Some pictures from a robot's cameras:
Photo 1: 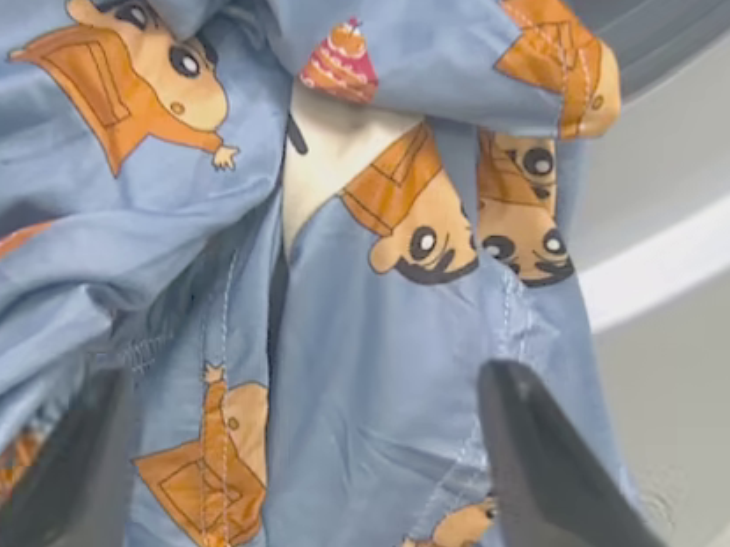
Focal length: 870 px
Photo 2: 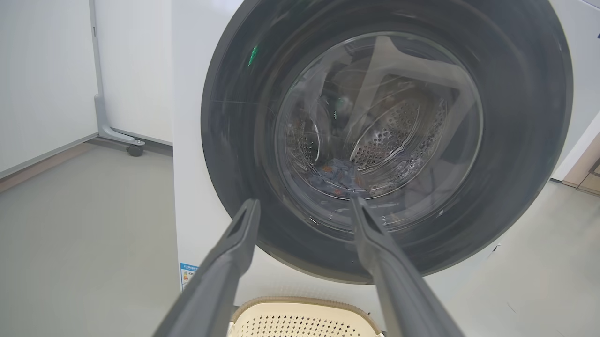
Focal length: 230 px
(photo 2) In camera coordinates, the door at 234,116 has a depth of 279 mm.
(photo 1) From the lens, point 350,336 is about 196 mm away.
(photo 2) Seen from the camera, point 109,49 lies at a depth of 812 mm.
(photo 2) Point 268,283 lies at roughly 435 mm from the camera.
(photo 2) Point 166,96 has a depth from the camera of 880 mm.
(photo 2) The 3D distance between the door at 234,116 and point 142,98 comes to 834 mm.
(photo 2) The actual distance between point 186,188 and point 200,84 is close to 161 mm.
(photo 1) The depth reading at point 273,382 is 201 mm.
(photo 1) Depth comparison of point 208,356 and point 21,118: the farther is point 208,356.
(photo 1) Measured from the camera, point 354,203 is 193 mm away.
